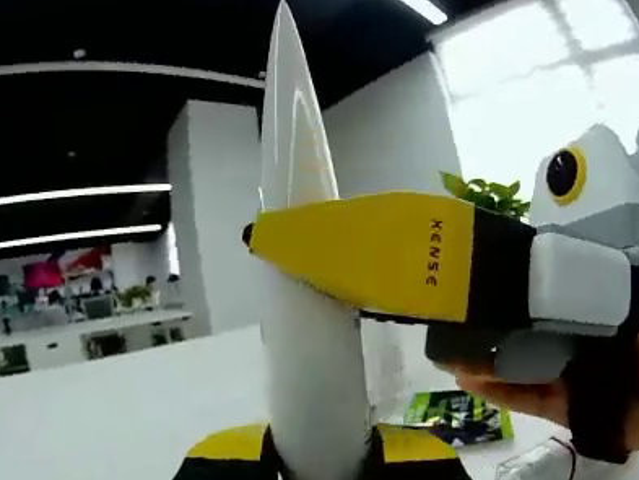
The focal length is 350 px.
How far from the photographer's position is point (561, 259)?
6.3cm

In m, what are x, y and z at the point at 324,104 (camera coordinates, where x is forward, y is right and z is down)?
(3.483, 0.055, -1.446)

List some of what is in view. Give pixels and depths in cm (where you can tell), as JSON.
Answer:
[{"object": "glossy white tabletop", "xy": [23, 443]}, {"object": "smooth white plastic squeeze tube", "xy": [308, 345], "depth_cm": 8.1}, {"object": "green printed packet", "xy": [462, 415], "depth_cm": 25.2}]

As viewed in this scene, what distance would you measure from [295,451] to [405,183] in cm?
283.7

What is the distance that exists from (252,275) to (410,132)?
1.790 m

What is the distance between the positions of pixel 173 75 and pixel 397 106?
1.913m

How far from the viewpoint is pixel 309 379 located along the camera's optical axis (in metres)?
0.080

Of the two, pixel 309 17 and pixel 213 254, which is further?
pixel 213 254

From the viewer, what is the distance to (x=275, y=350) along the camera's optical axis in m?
0.083

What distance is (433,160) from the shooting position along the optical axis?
2538 mm

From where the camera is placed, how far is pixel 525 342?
0.078m

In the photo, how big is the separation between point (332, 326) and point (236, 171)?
3.039 meters

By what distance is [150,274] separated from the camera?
4.571 m

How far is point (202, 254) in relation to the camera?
2.638 metres

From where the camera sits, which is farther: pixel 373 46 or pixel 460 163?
pixel 373 46

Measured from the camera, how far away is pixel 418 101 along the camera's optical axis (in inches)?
102.34

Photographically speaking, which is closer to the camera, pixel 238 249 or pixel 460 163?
pixel 460 163

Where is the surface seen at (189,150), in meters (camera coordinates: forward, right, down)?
(2.764, -1.119, -0.789)
